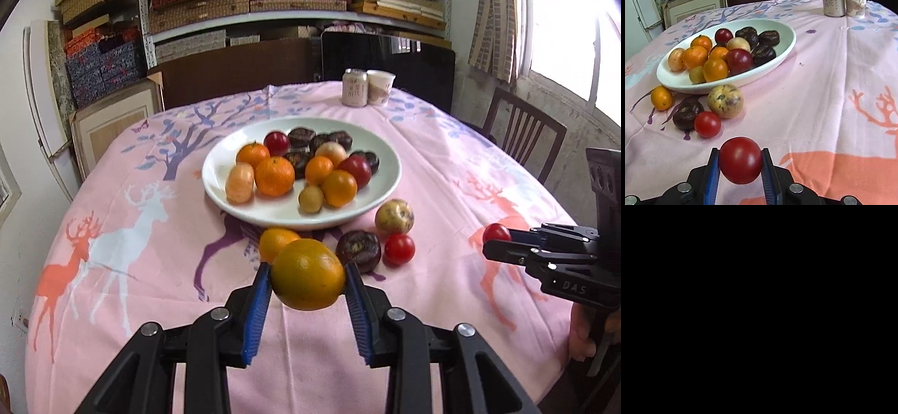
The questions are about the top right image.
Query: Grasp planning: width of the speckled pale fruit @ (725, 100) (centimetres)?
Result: 4.0 centimetres
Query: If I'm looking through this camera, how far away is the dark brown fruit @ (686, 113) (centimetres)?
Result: 21.4 centimetres
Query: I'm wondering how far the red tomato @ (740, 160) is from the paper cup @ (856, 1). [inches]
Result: 19.0 inches
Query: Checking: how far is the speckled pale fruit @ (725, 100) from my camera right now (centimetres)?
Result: 19.8 centimetres
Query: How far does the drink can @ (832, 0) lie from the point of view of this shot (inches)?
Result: 14.7 inches
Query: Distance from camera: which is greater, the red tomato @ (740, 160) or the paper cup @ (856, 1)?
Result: the paper cup
